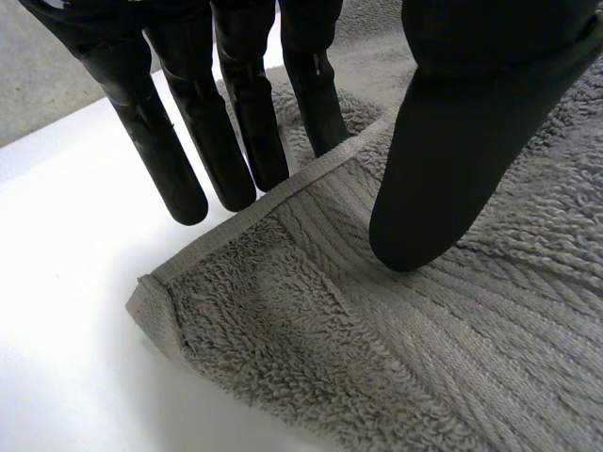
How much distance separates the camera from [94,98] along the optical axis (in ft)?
1.69

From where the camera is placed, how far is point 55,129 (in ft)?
1.54

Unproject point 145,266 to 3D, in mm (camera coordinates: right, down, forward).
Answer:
(-113, 27, 266)

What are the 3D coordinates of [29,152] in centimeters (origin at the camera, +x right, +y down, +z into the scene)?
(-32.5, -9.2, 43.7)

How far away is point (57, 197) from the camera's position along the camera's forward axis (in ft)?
1.17

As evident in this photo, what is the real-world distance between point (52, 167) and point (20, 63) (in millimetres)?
163

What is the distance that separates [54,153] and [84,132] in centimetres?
4.4

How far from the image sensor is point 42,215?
338 mm

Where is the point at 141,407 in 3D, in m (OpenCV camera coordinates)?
(-0.083, 0.092, 0.189)

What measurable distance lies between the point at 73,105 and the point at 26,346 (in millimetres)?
386

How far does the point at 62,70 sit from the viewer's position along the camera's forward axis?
48.2 cm

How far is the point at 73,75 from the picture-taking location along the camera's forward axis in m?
0.49

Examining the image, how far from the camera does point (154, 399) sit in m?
0.19

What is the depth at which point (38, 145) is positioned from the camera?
446 millimetres

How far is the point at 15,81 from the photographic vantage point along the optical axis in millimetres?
453
